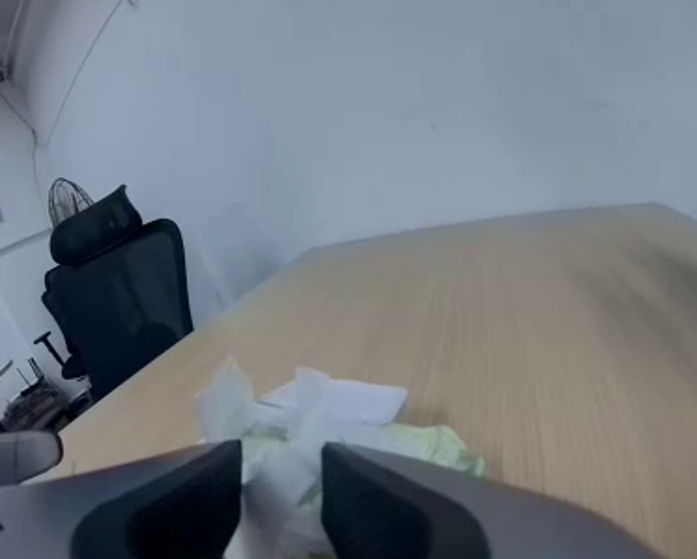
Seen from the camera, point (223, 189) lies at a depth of 98.8 centimeters.
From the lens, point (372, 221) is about 85.2 centimeters away.
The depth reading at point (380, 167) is 78.2 centimeters.
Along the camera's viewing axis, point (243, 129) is 86.3 centimeters out.
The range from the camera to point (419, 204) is 78.6 centimeters.
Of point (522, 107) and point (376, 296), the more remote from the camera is point (522, 107).
